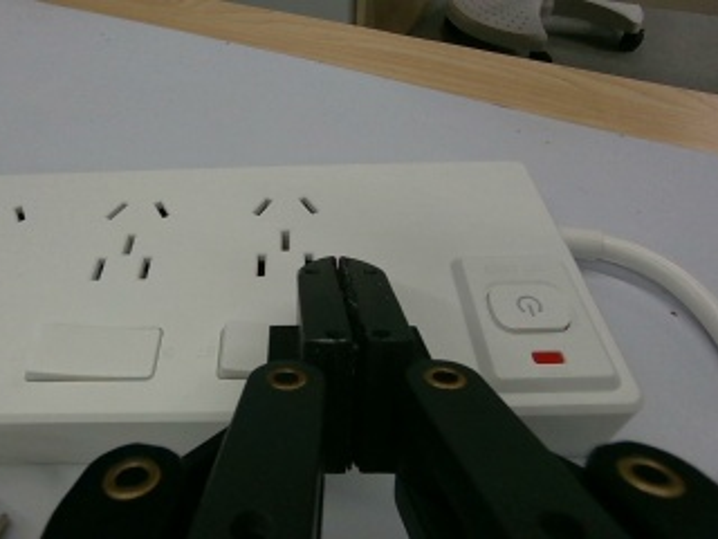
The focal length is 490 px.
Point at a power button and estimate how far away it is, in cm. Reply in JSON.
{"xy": [528, 308], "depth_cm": 11.5}
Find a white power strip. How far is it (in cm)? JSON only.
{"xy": [52, 306], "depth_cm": 12.3}
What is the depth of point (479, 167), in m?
0.154
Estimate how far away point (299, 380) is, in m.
0.070
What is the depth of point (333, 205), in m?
0.145
